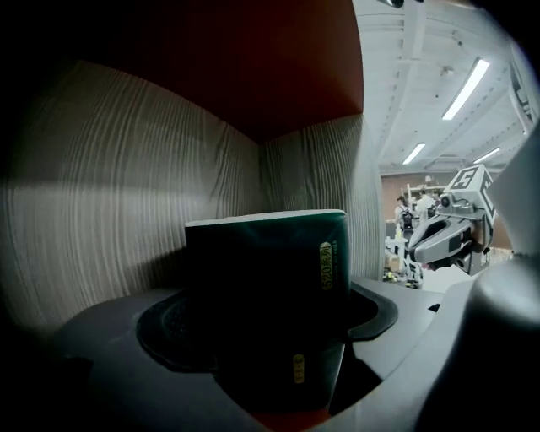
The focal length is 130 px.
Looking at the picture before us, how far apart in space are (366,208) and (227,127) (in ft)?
0.55

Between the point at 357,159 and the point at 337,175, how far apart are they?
2.6cm

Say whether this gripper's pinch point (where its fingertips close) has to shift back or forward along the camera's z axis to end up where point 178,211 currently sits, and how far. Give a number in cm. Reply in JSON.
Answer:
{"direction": "back", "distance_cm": 3.3}

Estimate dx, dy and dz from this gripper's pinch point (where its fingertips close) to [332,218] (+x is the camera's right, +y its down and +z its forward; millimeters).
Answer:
(26, -52, -43)

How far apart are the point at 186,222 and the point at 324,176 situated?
0.14 m

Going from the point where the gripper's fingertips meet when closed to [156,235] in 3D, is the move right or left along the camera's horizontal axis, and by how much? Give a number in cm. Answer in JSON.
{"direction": "left", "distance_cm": 8.0}

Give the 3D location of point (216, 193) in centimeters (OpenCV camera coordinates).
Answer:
(-4.9, -1.9, 10.6)

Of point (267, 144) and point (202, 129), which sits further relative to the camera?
point (267, 144)

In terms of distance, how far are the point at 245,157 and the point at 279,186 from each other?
55 mm

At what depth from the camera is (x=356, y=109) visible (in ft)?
0.31

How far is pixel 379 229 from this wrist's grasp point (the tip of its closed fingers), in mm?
119

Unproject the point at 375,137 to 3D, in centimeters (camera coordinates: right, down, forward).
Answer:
(235.8, -178.8, 213.3)

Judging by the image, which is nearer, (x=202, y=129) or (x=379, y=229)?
(x=202, y=129)

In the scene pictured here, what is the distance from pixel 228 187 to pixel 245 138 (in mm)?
75

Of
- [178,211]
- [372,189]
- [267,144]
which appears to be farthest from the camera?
[267,144]

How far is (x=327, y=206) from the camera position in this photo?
12.8 cm

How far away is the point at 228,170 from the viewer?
0.392ft

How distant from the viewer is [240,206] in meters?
0.13

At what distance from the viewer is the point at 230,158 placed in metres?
0.12

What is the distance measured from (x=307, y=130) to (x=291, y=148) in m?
0.03

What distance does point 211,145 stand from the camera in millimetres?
102

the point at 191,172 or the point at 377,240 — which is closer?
the point at 191,172

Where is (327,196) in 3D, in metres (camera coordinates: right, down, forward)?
(0.059, -0.021, 0.128)

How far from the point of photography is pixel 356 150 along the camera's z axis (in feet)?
0.36

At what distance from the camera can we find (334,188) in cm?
12.4

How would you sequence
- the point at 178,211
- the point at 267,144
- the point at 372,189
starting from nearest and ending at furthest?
the point at 178,211
the point at 372,189
the point at 267,144

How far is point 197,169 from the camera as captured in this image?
0.09 metres
